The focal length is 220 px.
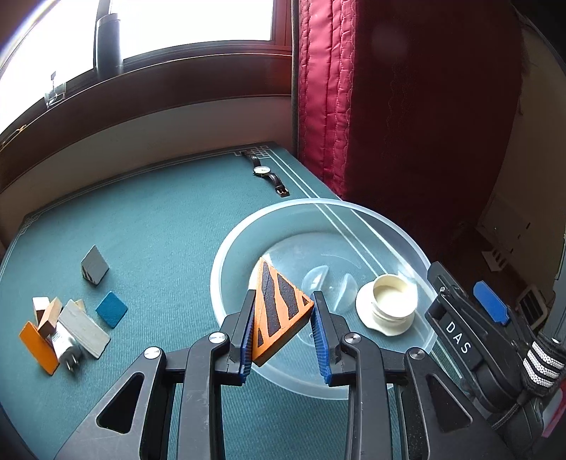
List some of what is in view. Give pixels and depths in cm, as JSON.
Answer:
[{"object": "green table", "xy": [159, 226], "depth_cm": 27.2}]

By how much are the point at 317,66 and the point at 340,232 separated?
300 mm

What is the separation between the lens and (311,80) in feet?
1.061

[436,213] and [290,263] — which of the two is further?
[436,213]

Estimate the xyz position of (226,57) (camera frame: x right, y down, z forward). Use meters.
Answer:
(-0.123, -0.396, 0.338)

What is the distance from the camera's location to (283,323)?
0.306ft

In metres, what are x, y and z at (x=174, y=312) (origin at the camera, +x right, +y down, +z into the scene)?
(-0.106, 0.072, 0.186)

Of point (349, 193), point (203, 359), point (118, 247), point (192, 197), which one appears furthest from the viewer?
point (349, 193)

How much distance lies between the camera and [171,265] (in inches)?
8.91

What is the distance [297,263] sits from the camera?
241mm

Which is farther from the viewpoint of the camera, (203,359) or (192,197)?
(192,197)

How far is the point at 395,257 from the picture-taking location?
0.241m

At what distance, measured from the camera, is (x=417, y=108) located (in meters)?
0.283

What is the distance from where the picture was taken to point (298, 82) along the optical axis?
0.363 meters

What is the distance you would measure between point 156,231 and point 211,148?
291 mm

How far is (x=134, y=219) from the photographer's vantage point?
0.922 feet

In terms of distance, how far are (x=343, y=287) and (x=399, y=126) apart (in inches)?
11.55

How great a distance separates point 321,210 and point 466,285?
4.549 feet
